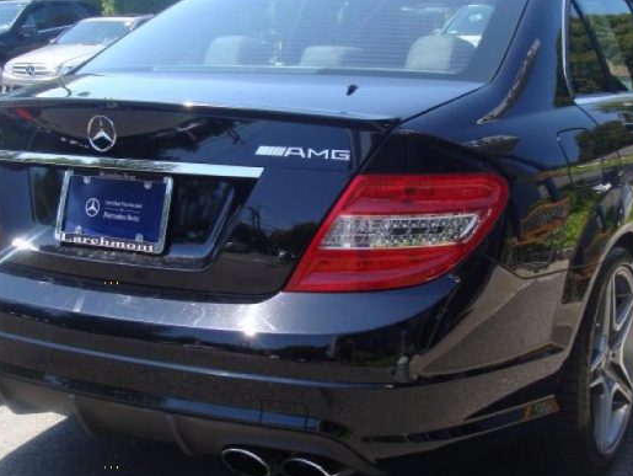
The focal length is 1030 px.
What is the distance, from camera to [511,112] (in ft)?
10.0

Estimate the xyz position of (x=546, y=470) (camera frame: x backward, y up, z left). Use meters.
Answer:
(-3.40, -0.77, -0.76)

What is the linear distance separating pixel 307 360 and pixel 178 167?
0.65m

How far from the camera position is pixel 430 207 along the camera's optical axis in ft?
8.79

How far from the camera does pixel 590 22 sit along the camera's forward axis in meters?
3.87

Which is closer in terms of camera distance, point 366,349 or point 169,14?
point 366,349

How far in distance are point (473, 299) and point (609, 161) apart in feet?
3.41

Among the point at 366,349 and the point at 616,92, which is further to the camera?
the point at 616,92

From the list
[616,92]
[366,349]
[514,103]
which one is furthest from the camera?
[616,92]

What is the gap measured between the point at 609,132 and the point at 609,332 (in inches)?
27.3

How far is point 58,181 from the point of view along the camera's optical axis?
3055 mm

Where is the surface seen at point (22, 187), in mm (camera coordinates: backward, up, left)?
(-3140, 152, 883)

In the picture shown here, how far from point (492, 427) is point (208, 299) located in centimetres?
87

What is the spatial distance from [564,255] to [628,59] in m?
1.44

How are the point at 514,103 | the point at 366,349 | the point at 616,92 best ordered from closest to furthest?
1. the point at 366,349
2. the point at 514,103
3. the point at 616,92

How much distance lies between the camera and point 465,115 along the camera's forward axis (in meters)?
2.88

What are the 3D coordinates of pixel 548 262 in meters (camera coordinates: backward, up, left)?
(-2.99, -0.07, -0.68)

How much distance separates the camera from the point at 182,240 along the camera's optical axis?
112 inches

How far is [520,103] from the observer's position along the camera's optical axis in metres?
3.12

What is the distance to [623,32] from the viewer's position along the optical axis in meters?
4.22

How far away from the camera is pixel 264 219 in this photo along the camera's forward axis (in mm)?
2722

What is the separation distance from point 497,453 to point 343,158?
995 millimetres
